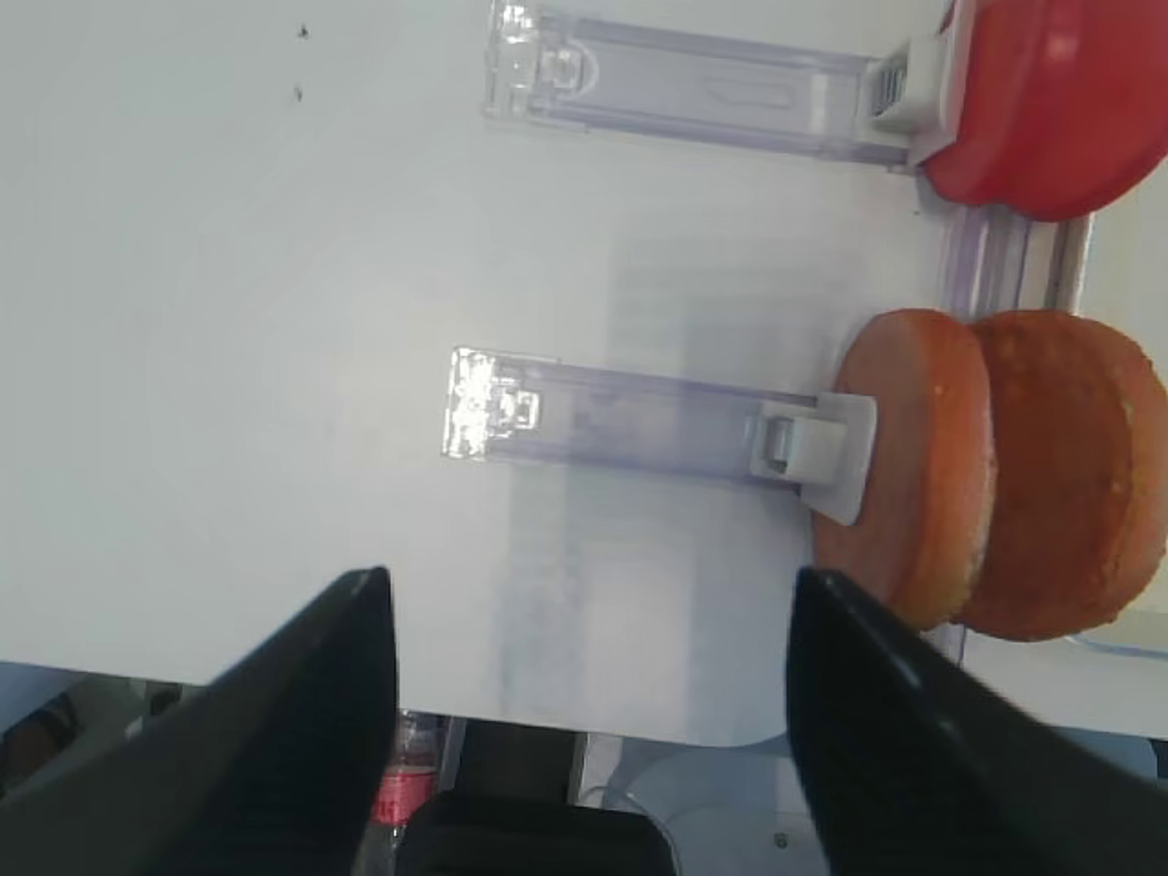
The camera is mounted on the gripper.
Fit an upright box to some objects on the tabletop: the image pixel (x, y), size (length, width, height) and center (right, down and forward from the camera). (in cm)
clear plastic rail: [499, 406], [12.9, 3.7, 5.3], [1.8, -0.3, 28.7] cm

